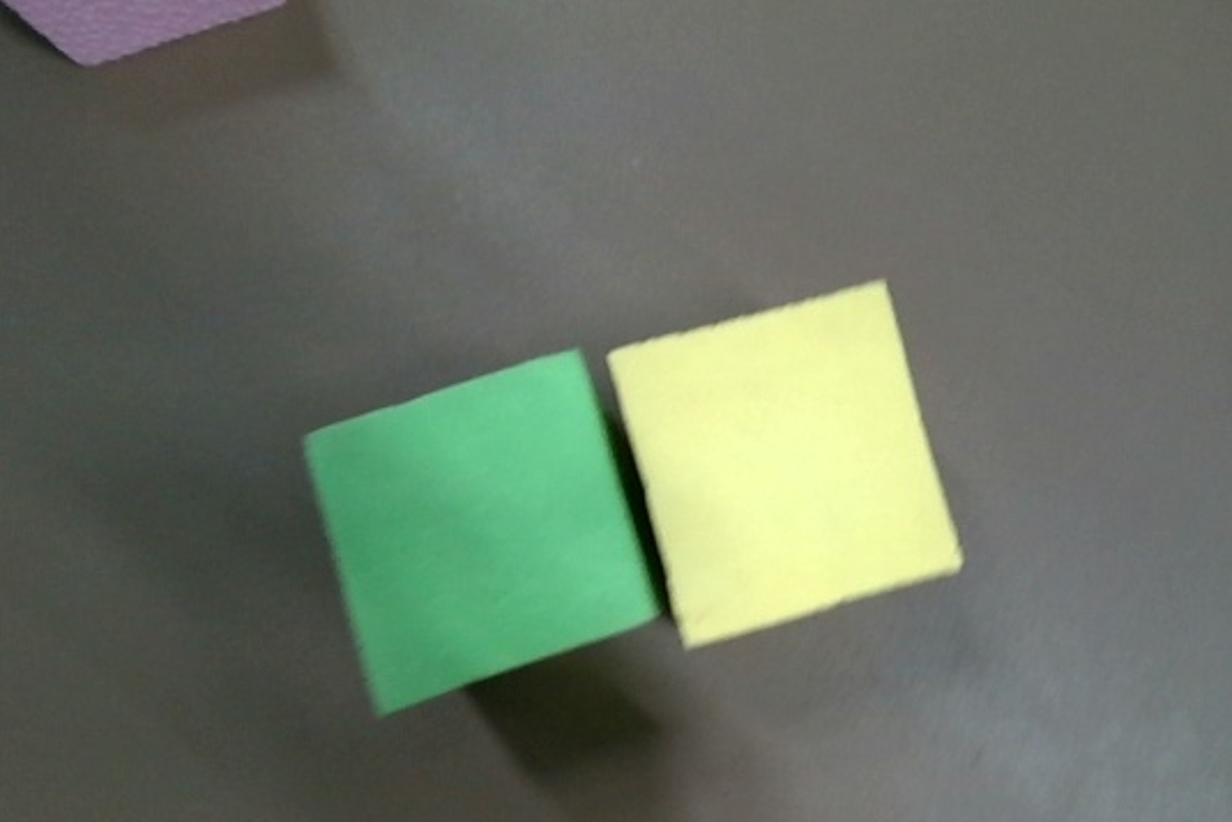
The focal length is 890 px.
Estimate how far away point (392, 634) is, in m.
0.182
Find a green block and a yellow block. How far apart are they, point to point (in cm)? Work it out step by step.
Green block: pixel (487, 549), depth ≈ 18.3 cm
Yellow block: pixel (772, 422), depth ≈ 18.6 cm
Offset across the image ≈ 6.5 cm
Depth offset = 18.6 − 18.3 = 0.3 cm
Total distance = √(offset across the image² + depth offset²) = √(6.5² + 0.3²) = 6.5 cm
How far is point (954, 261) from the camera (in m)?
0.246
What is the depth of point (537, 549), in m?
0.184
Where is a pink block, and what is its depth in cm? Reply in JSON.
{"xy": [97, 24], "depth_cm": 23.4}
